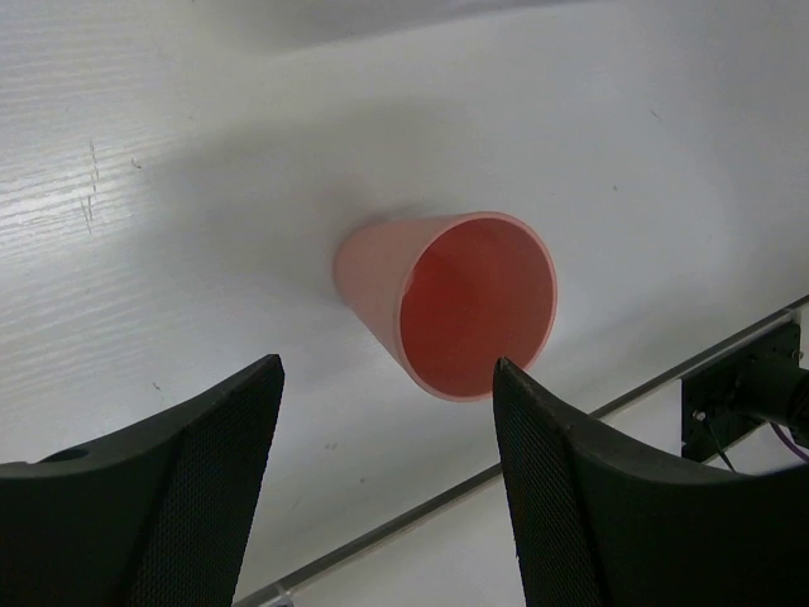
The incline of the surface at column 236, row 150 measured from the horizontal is 0°.
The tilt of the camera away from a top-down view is 28°.
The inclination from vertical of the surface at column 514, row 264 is 14°.
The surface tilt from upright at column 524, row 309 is 11°.
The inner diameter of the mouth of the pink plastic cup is 8 cm.
